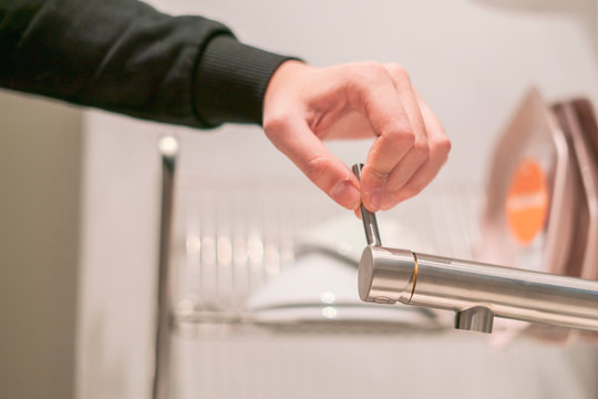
Input: how long is the thing, the orange label
Report lengths in millimetres. Roughly is fine. Number only.
Output: 84
Input: how long is the thing, the metal rod at (x=368, y=216)
Report lengths in millimetres. Roughly is fine. Number only.
Output: 47
Input: Give your best guess for how wide the metal rod at (x=368, y=216) is. Report lengths in millimetres. Roughly is fine. Number only.
Output: 8
Input: Which is the more faraway one, the orange label or the metal rod at (x=368, y=216)?
Output: orange label
